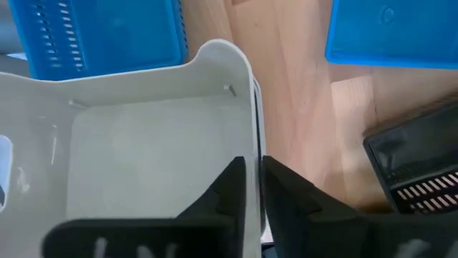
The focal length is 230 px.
If I pad the canvas so the black basket located at x=412, y=150 ends up centred, which side needs no padding, right or left? -> Left.
Which side, left or right, should the arm veer to deliberately nudge the blue basket located at x=89, y=38? -> Left.
